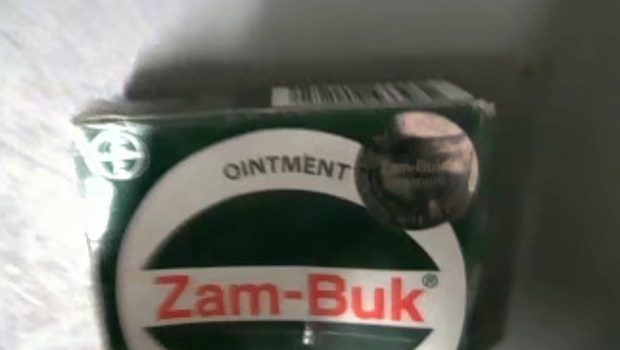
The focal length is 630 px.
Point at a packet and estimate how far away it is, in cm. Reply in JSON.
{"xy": [283, 200], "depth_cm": 9.0}
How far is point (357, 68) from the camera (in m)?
0.113
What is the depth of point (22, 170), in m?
0.123
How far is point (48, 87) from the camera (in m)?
0.119
